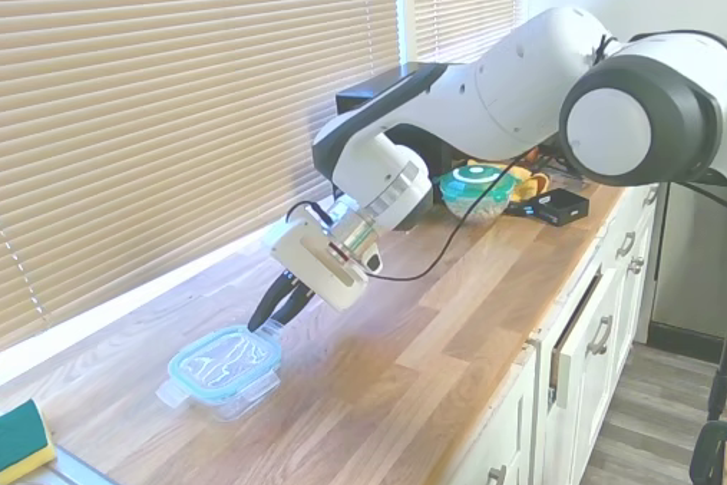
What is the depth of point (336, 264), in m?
0.854
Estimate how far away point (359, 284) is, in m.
0.897
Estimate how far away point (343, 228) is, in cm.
81.7
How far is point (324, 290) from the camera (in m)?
0.856
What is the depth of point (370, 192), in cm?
74.3
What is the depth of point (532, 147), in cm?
60.3
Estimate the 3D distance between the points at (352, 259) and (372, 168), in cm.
18.6
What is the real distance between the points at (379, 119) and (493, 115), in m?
0.156
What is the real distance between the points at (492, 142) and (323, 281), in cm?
37.1
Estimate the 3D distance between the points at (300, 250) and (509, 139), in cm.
35.4
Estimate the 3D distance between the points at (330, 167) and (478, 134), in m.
0.223
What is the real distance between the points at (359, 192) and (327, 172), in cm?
4.9
